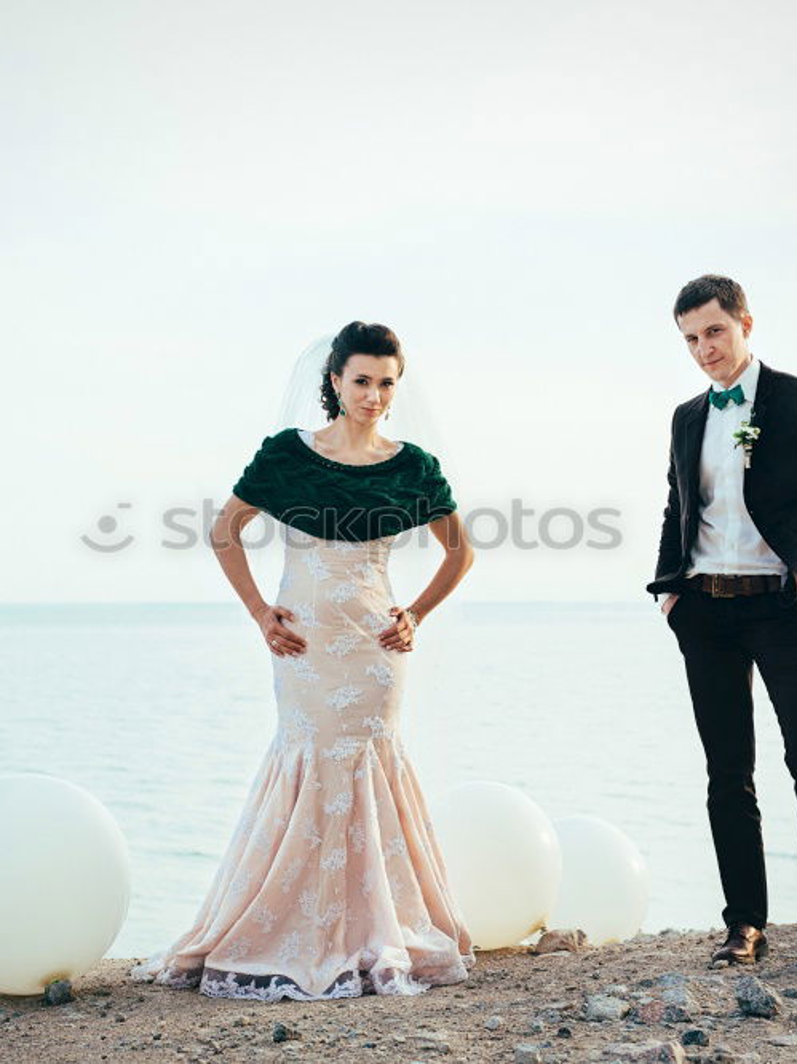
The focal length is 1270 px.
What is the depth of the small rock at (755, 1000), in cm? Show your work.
Opposite edges: (734, 998), (780, 998)
Actual size ≈ 12.9 cm
Size in the image = 780 - 734 = 46 px
Depth = focal length · actual size / size in the image = 1270 · 12.9 / 46 = 356.2 cm
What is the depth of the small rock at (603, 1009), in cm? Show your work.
Opposite edges: (582, 1007), (630, 1007)
Actual size ≈ 13.9 cm
Size in the image = 630 - 582 = 48 px
Depth = focal length · actual size / size in the image = 1270 · 13.9 / 48 = 367.8 cm
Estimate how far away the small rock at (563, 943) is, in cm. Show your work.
Opposite edges: (532, 945), (588, 942)
Actual size ≈ 22.2 cm
Size in the image = √((588 - 532)² + (945 - 942)²) = 56 px
Depth = focal length · actual size / size in the image = 1270 · 22.2 / 56 = 503.5 cm
